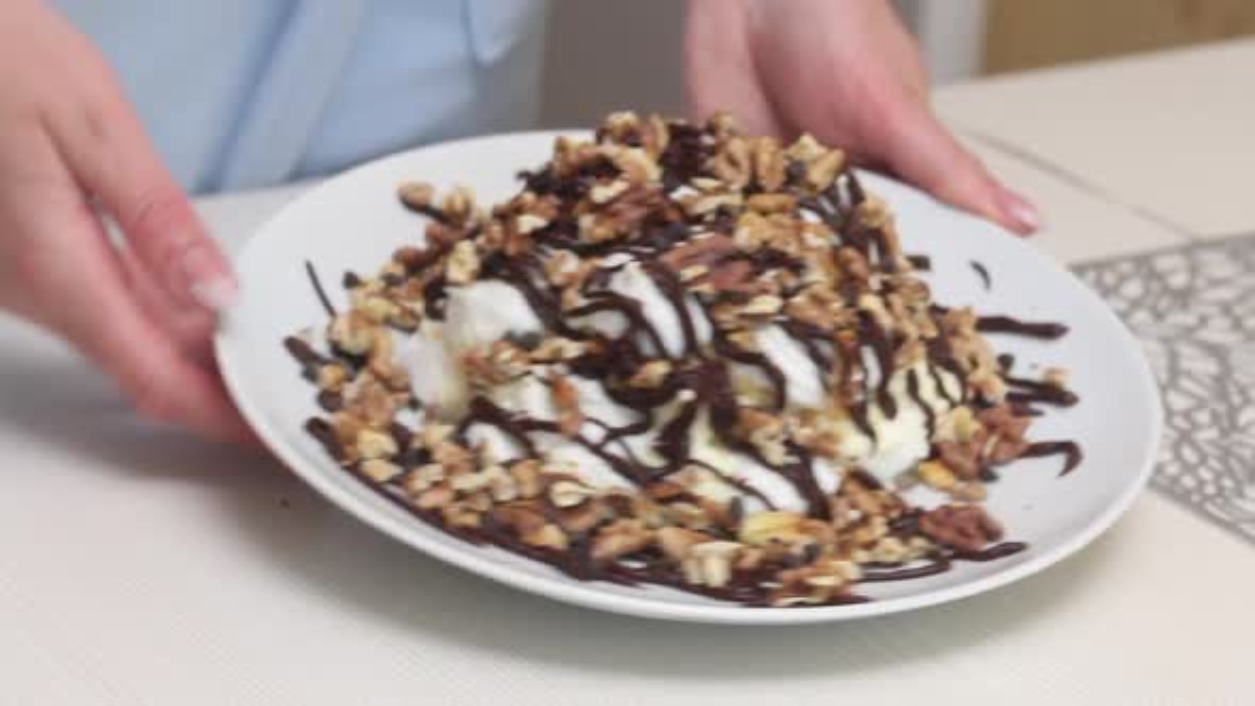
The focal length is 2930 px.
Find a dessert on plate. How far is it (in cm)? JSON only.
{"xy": [681, 375], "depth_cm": 78.3}
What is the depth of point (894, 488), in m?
0.812
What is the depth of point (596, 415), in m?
0.791
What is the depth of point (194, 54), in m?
1.011
